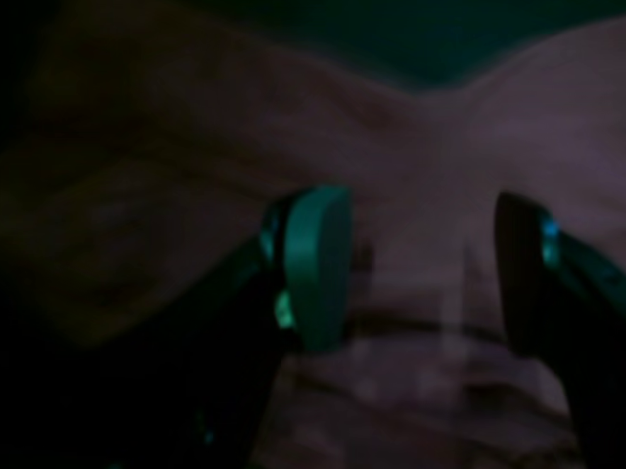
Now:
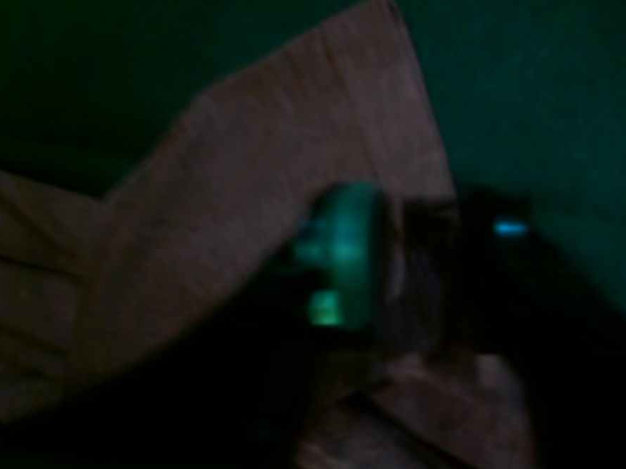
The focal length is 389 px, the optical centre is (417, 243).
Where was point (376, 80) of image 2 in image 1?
out of view
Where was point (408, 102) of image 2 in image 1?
out of view
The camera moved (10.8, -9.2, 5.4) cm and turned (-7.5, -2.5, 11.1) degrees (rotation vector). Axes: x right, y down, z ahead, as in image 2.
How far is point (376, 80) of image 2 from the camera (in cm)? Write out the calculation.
In image 1: out of view, so can't triangulate
Estimated depth ≈ 10.8 cm
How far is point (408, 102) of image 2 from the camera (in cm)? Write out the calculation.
In image 1: out of view, so can't triangulate
Estimated depth ≈ 10.8 cm
